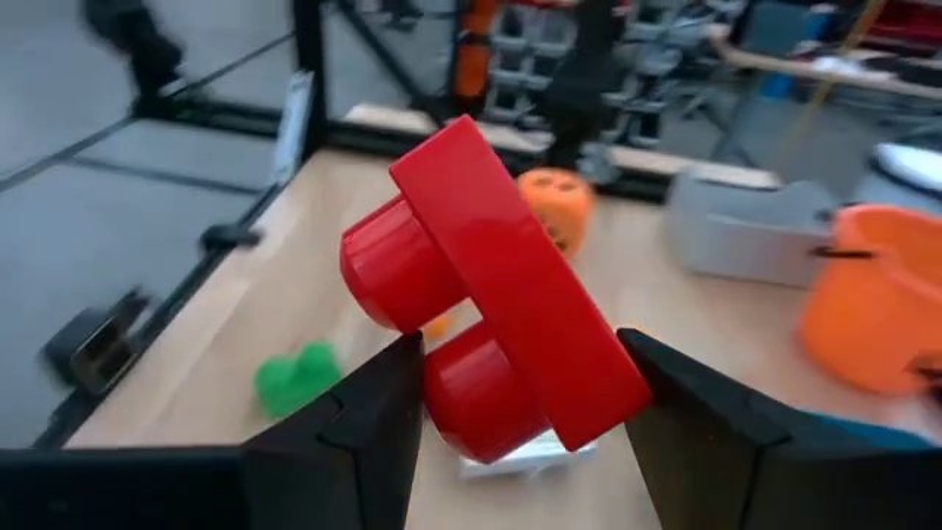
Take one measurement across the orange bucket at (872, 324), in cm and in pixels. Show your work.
Real size ≈ 17.8 cm
Edges: (871, 205), (871, 389)
Size in the image = 389 − 205 = 184 px
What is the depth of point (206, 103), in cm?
72.2
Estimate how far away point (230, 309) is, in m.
0.436
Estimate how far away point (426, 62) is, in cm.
270.6
